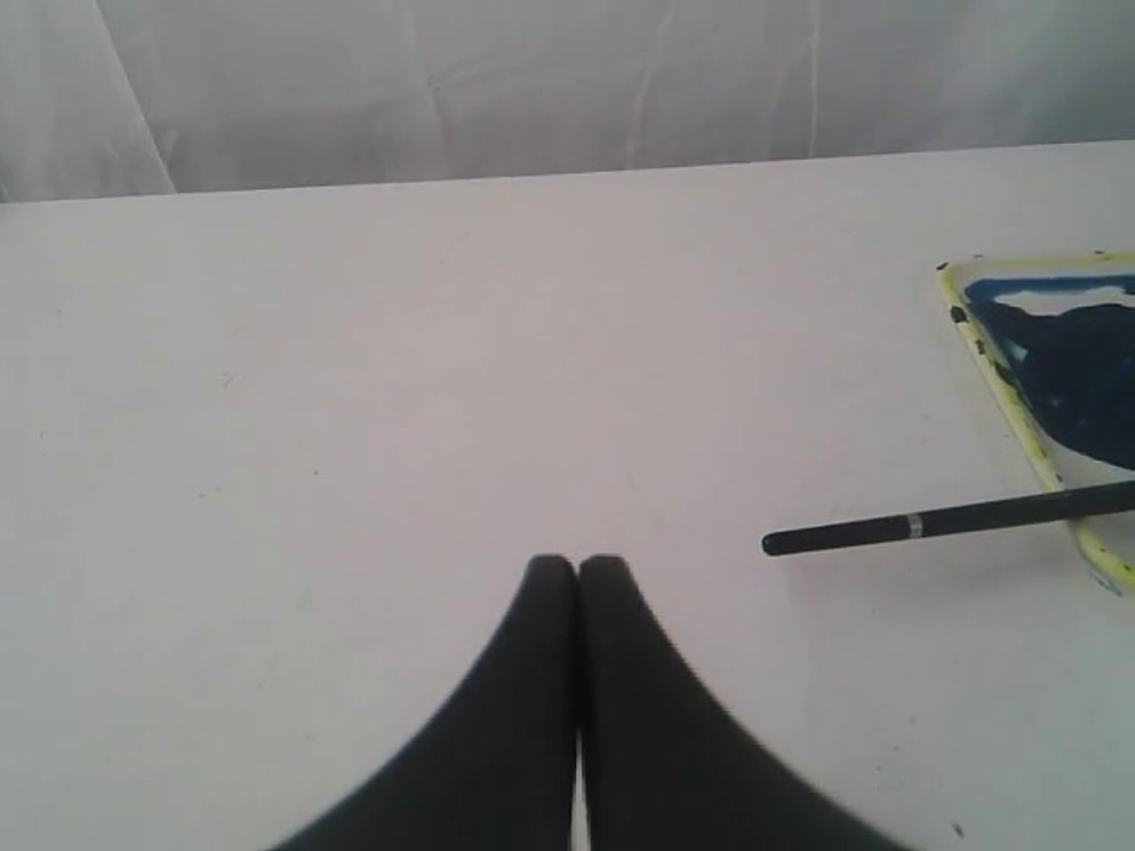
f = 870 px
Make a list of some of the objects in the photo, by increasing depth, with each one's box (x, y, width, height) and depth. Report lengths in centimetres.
black stick: [763, 480, 372, 75]; 31.8 cm
yellow tray: [940, 252, 195, 344]; 32.3 cm

